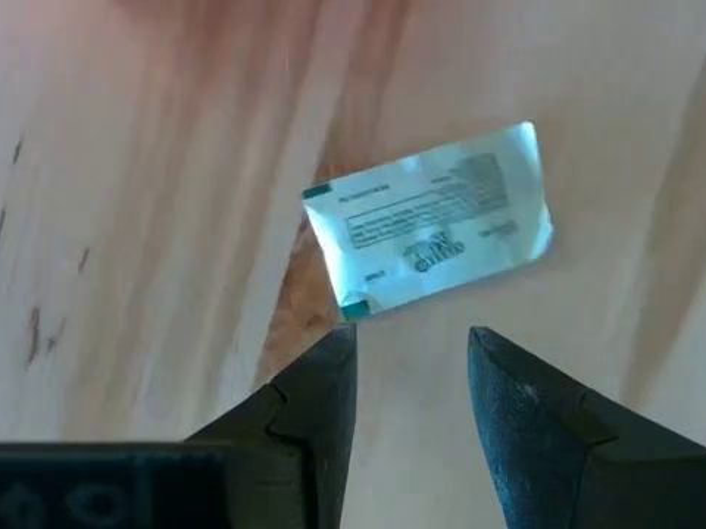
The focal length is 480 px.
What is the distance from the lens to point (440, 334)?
0.125m

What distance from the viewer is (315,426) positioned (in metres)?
0.065

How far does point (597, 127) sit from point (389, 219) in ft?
0.210

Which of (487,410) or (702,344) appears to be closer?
(487,410)

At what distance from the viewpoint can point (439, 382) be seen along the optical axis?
0.126m

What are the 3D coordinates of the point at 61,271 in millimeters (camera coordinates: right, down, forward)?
(-66, 2, 111)

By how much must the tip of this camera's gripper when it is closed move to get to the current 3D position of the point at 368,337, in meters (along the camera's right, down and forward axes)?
(-0.011, -0.001, 0.014)

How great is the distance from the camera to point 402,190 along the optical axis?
0.385ft

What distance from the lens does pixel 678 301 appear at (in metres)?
0.135

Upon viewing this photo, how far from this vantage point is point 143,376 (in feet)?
0.379

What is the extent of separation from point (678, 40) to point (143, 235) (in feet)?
0.494

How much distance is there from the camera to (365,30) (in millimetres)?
116

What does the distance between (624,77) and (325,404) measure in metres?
0.120

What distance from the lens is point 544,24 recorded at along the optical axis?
0.399 feet

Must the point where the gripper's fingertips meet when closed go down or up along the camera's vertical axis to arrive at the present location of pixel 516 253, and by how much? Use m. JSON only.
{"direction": "up", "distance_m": 0.023}

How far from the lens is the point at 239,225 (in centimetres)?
11.6

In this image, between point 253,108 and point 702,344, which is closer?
point 253,108

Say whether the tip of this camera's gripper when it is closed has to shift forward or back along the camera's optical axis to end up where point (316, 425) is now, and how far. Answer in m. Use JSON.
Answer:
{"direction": "back", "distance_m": 0.043}

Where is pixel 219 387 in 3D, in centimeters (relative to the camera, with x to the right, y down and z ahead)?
(-3.3, 3.0, 11.8)

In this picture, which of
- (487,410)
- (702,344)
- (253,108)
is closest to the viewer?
(487,410)

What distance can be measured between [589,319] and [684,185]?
4.8 cm

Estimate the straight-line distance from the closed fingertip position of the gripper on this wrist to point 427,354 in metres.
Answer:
0.017

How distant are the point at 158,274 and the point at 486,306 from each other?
8.3 cm

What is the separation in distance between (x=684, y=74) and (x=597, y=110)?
29 millimetres

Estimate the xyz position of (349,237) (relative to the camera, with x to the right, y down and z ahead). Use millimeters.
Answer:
(-1, -7, 117)

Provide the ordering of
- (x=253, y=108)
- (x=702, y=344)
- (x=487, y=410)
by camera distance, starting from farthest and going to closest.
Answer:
(x=702, y=344) > (x=253, y=108) > (x=487, y=410)
